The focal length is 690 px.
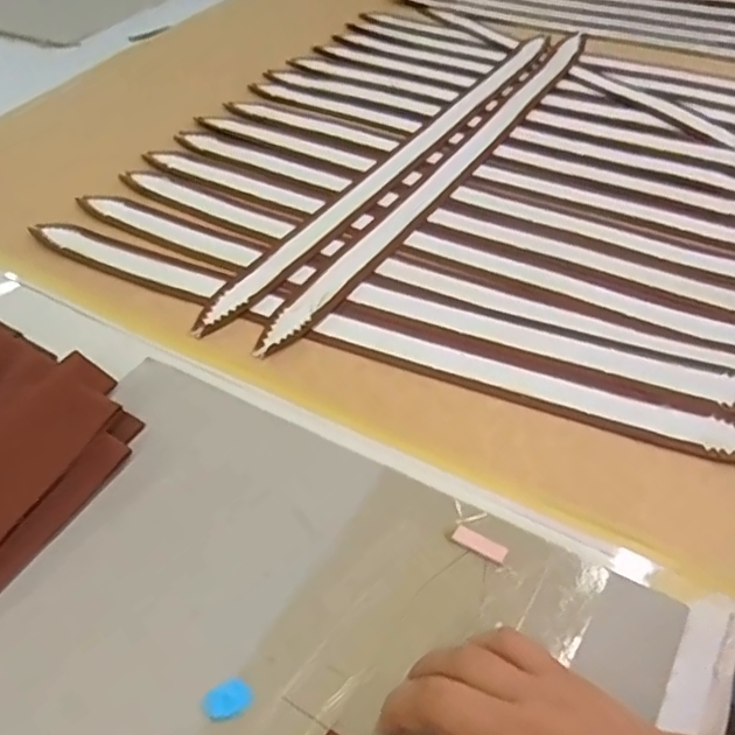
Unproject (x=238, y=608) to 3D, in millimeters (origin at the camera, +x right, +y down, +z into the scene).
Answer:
(-68, 127, 366)

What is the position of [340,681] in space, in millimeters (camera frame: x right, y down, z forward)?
(-13, 150, 331)

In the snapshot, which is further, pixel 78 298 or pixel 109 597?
pixel 78 298

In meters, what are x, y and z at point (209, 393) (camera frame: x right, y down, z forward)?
(-0.105, 0.017, 0.459)

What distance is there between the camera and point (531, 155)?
640 mm

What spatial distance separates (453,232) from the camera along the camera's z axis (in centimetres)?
56.2

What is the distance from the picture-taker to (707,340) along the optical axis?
1.515ft

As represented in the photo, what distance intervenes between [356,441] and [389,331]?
0.10 metres

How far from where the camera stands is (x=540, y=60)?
77.0 centimetres

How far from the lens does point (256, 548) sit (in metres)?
0.39

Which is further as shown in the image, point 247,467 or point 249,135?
point 249,135

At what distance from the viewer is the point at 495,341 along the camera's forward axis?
473 millimetres

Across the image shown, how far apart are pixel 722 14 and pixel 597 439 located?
2.261 ft

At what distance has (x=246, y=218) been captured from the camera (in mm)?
588

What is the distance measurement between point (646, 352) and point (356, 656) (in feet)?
0.88

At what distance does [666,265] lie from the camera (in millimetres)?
523

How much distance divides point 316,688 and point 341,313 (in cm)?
25.6

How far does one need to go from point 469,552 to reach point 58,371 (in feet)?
0.93

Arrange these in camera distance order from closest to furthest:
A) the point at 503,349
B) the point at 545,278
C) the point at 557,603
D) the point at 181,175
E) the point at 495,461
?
the point at 557,603
the point at 495,461
the point at 503,349
the point at 545,278
the point at 181,175

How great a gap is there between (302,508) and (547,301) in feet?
0.76

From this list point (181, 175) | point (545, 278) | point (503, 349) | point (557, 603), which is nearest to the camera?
point (557, 603)

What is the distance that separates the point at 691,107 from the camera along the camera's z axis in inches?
26.57

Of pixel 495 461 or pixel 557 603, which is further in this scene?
pixel 495 461
